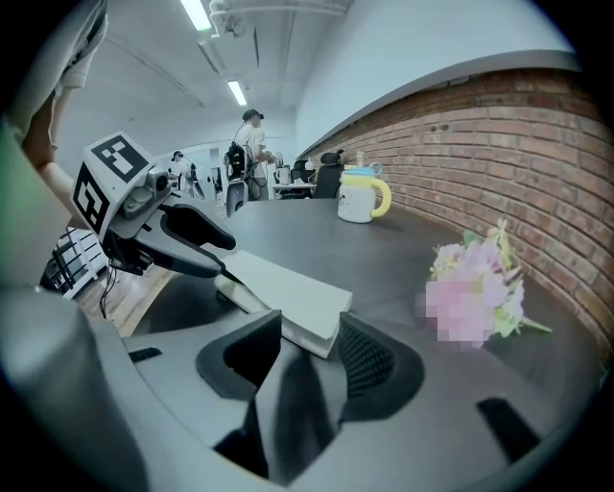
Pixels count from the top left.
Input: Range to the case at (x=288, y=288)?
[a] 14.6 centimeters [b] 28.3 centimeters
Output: [a]
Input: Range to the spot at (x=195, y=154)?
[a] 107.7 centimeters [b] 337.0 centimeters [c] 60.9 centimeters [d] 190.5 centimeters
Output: [b]
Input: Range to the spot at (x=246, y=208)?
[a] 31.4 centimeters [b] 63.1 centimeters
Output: [b]
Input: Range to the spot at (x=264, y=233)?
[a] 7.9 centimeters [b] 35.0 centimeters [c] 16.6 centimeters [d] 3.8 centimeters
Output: [b]
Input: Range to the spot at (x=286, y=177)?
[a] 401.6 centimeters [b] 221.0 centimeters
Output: [b]
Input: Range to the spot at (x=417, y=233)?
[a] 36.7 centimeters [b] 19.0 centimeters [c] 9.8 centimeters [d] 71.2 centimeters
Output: [a]
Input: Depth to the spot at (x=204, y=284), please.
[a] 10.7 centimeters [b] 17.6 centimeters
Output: [b]
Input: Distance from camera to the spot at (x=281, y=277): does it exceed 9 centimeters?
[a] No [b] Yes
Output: [b]
